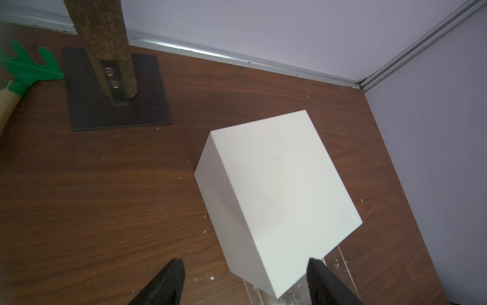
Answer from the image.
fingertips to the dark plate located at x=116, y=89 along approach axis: 225mm.
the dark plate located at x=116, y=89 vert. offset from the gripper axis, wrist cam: 63mm up.
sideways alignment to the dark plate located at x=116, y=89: 200mm left.
